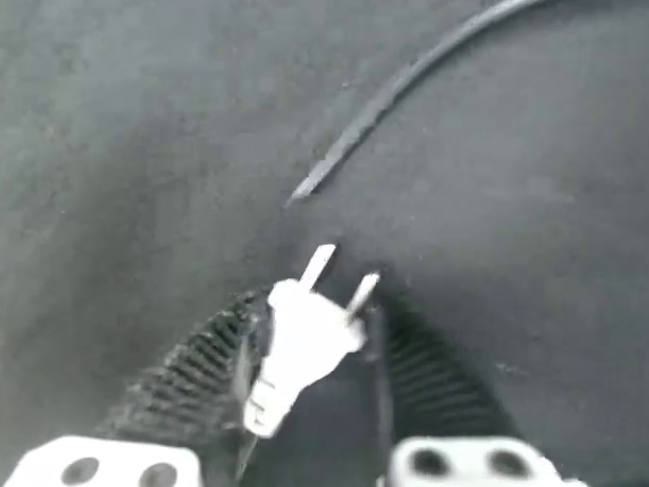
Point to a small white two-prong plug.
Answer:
(299, 345)

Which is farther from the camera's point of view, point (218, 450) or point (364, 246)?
point (364, 246)

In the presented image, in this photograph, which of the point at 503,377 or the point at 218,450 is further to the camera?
the point at 503,377

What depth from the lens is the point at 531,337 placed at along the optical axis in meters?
0.126

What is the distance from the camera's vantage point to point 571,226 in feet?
0.376

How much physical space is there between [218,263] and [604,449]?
0.121 metres

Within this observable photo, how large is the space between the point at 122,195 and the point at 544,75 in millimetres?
100

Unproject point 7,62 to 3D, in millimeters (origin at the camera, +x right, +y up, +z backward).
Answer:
(-71, 40, -106)

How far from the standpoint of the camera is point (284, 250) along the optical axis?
12.0cm

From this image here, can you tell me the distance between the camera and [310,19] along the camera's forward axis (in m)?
0.100

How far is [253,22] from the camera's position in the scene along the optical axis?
0.101 meters

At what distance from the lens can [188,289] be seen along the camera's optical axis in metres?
0.125

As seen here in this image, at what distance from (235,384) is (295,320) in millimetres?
37

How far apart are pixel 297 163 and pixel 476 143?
4.1cm

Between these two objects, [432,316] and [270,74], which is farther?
[432,316]

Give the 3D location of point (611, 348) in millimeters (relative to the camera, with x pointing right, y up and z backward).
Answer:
(75, -27, -126)

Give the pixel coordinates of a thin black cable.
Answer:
[404,80]

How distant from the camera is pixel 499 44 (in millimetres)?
101

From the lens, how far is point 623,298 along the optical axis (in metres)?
0.121

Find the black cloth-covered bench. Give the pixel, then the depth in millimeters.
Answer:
[115,118], 110 millimeters
